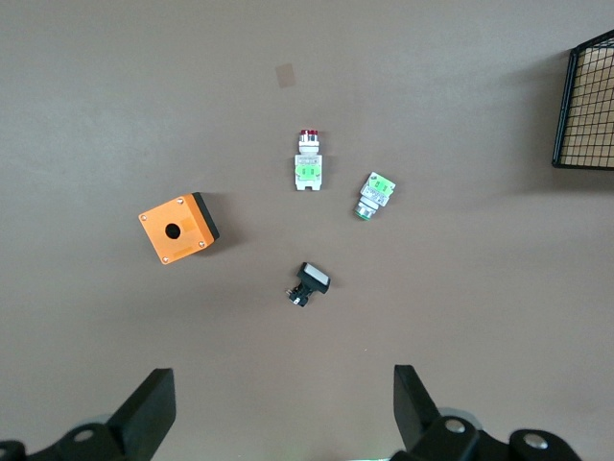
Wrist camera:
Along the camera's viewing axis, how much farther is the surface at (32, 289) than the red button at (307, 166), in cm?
About 9.0 cm.
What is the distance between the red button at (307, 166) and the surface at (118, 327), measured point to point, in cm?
Estimated: 41.3 cm.
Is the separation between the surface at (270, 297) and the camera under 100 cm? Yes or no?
yes
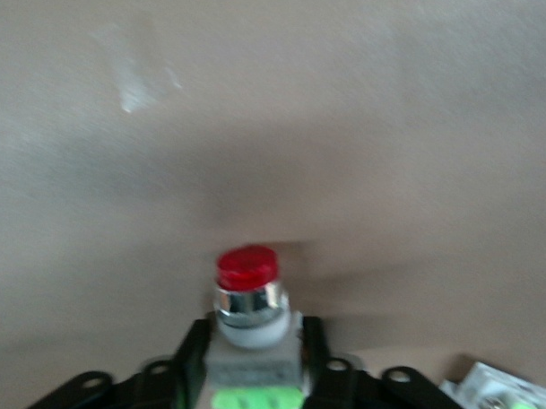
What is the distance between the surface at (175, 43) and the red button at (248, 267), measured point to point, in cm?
Estimated: 8.5 cm.
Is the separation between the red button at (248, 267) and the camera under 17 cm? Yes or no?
yes
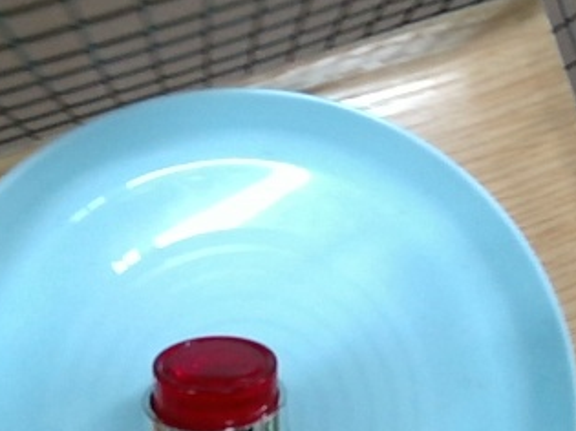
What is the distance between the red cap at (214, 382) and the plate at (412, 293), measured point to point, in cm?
Estimated: 10.5 cm.
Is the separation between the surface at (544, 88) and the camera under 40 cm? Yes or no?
yes
